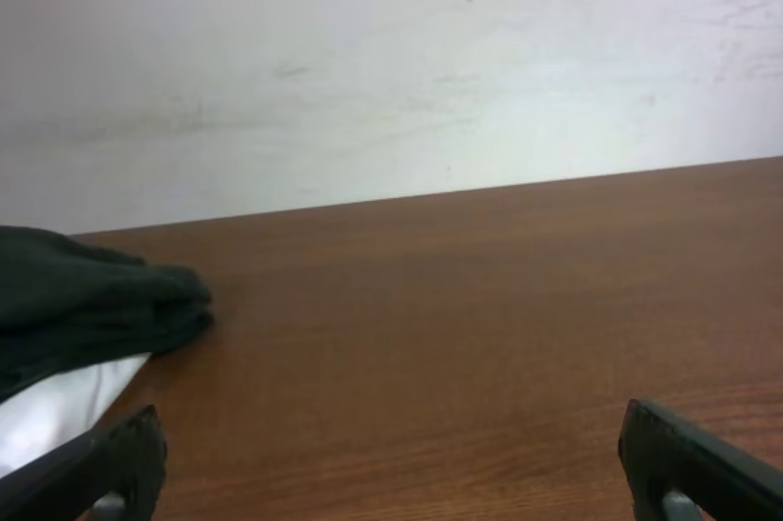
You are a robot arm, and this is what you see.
Horizontally speaking, is the black garment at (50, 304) right of the tool tip? Format: JSON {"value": false}
To get my fingers lined up with the white cloth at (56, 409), which way and how far do I move sideways, in m? Format: JSON Count right as positive. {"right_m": -0.206}
how far till the fingertips are even with the white cloth
Use m. Format: JSON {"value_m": 0.144}
